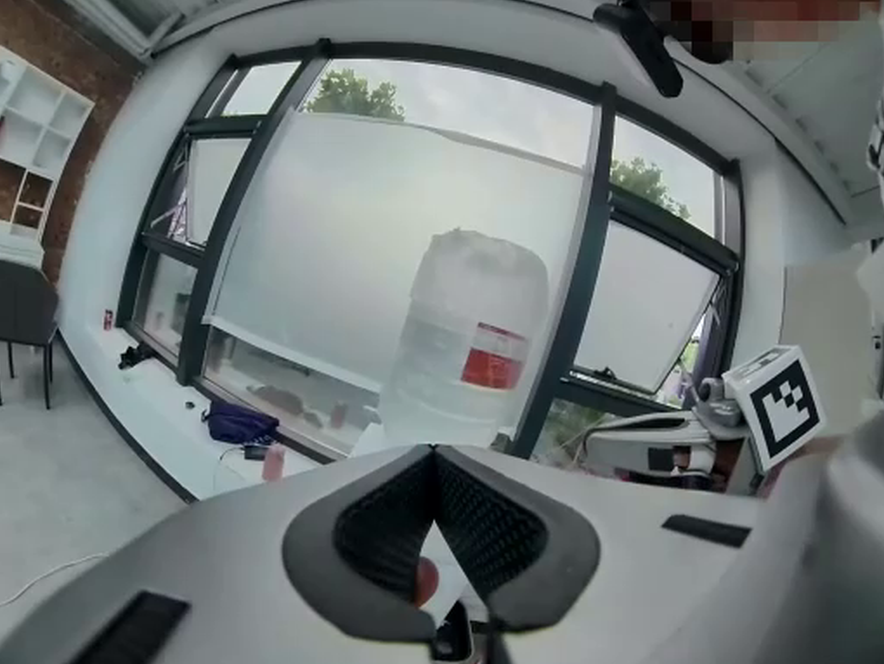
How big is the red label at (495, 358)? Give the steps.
True size ≈ 9.6 cm
Opposite edges: (487, 387), (504, 330)
Size in pixels = sqrt((504 - 487)^2 + (387 - 330)^2) = 59 px
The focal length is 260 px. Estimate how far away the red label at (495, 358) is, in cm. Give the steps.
Distance = focal length * true size / size in pixels = 260 * 9.6 / 59 = 42.3 cm
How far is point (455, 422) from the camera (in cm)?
41.1
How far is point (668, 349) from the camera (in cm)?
108.3
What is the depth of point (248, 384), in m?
1.148
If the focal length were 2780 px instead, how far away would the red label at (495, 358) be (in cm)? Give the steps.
Distance = focal length * true size / size in pixels = 2780 * 9.6 / 59 = 452.3 cm
